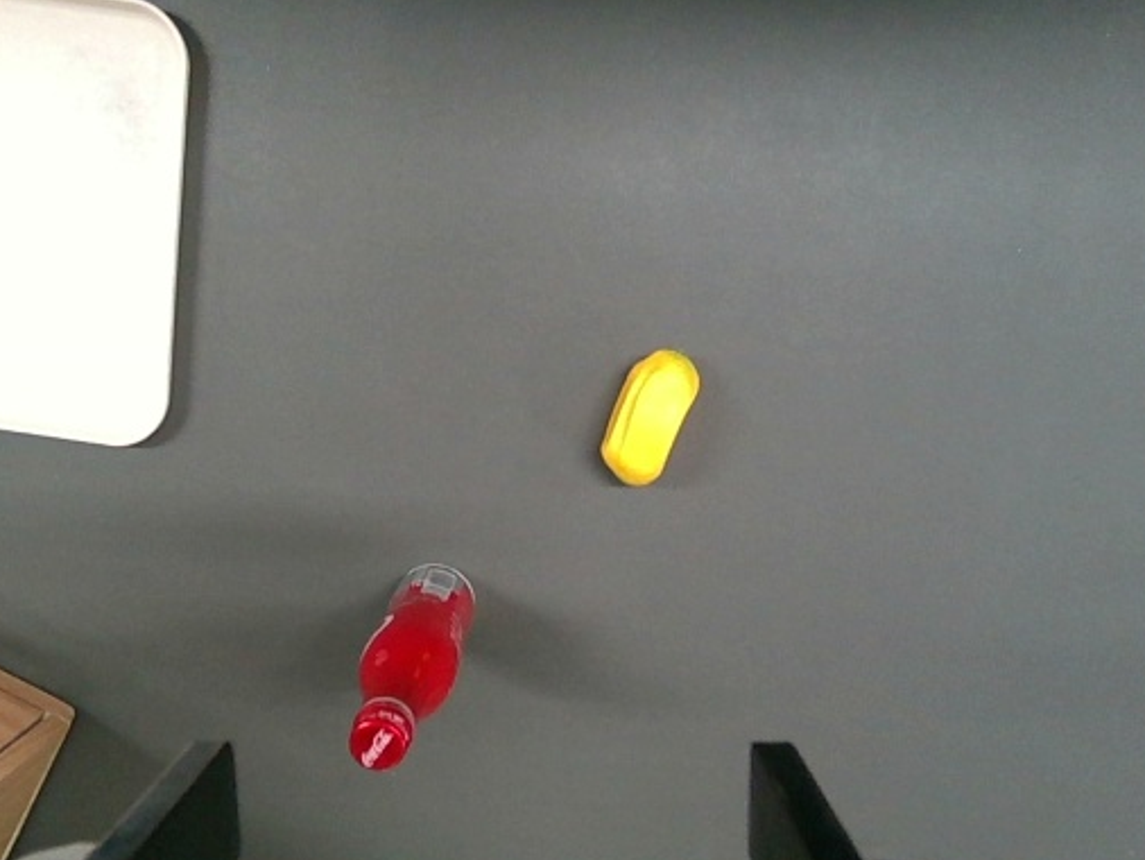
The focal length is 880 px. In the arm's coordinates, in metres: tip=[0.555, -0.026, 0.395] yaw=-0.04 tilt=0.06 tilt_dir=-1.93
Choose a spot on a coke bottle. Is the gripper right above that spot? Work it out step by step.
Coke bottle: pixel (415, 668)
Going straight down, the gripper lands at: (536, 429)
Gap right in the image ≈ -0.061 m
Gap up in the image ≈ -0.103 m
Image right, in the arm's axes = (cos(yaw), sin(yaw)) = (cos(-0.04), sin(-0.04)) = (0.999, -0.040)
Image up, in the arm's axes = (-sin(yaw), cos(yaw)) = (0.040, 0.999)
Move = gap right × image right + gap up × image up = -0.061 × (0.999, -0.040) + (-0.103) × (0.040, 0.999) = (-0.065, -0.100) m
Target = tip + move = (0.555, -0.026) + (-0.065, -0.100) = (0.490, -0.126) m
Distance to move = √((-0.065)² + (-0.100)²) = 0.119 m
Lined up (within 0.02 m)? 0.119 ≥ 0.02, so no
